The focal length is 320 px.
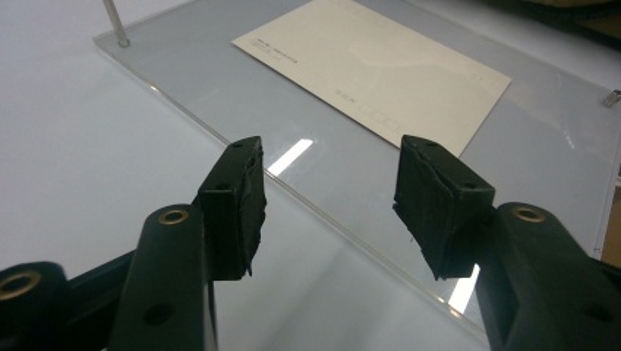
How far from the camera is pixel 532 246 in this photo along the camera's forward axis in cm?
6.3

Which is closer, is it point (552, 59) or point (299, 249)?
point (299, 249)

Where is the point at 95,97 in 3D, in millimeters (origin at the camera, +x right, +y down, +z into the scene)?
(-135, -50, 199)

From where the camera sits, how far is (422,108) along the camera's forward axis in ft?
0.73

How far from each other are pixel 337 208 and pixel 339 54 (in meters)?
0.14

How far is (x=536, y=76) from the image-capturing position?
0.862ft

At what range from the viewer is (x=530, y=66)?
27.2 cm

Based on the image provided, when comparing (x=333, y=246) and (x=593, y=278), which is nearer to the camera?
(x=593, y=278)

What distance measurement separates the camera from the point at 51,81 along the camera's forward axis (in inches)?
7.99

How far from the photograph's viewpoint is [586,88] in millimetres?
261

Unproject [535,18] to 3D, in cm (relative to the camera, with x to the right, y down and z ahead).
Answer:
(23.3, -16.4, 32.8)

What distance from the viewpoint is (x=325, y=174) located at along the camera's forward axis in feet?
0.59

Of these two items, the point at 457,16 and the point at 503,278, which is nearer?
the point at 503,278

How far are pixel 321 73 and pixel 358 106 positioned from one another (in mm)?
40

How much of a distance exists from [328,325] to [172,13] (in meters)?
0.27

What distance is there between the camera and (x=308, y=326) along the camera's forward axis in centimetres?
13.3

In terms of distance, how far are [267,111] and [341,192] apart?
0.07 meters
